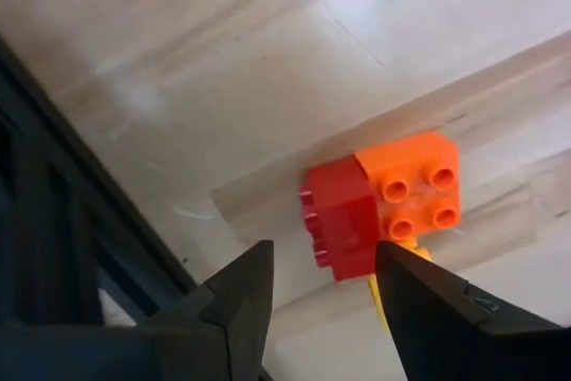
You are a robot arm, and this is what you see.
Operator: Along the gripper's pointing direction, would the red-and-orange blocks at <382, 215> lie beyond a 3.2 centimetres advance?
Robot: no
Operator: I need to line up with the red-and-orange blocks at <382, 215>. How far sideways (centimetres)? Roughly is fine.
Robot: right by 2 centimetres
